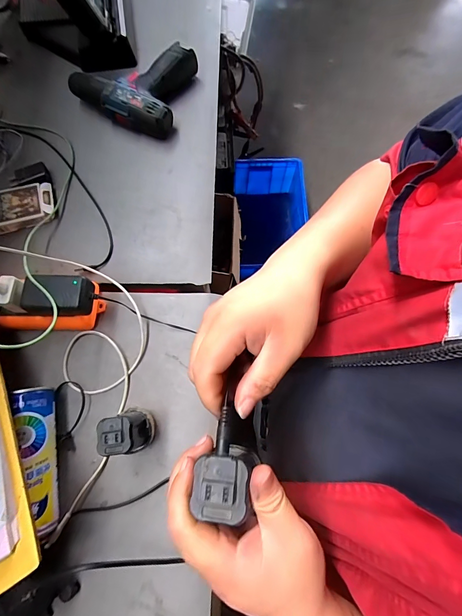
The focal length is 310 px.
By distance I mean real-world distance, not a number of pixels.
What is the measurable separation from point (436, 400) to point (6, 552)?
386 millimetres

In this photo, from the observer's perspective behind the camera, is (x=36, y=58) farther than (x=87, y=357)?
Yes

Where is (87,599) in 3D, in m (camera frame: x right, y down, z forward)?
(-0.164, 0.334, 0.361)

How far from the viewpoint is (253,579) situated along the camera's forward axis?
7.63 inches

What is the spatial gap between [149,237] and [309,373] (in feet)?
1.04

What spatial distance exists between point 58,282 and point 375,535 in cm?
40.6

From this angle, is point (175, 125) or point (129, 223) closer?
point (129, 223)

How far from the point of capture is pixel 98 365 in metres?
0.44

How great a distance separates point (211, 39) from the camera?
62.7 centimetres

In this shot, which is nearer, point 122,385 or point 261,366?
point 261,366

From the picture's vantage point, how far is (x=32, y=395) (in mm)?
381

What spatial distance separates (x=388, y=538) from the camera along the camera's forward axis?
0.20 m

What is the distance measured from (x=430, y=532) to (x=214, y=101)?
667 millimetres

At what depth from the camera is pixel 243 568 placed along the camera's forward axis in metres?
0.20

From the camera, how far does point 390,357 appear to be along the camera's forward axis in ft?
0.78

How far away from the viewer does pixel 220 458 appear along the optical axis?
0.668ft

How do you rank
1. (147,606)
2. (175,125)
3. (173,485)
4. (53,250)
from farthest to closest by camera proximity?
(175,125)
(53,250)
(147,606)
(173,485)

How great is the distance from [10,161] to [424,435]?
67.5 centimetres

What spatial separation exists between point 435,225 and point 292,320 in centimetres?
11.5

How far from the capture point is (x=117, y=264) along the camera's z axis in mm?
472

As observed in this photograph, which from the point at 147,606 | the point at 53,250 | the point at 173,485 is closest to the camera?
the point at 173,485

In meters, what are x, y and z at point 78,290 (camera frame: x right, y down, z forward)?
(-0.190, -0.022, 0.392)

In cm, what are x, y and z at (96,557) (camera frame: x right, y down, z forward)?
(-15.8, 29.3, 37.0)
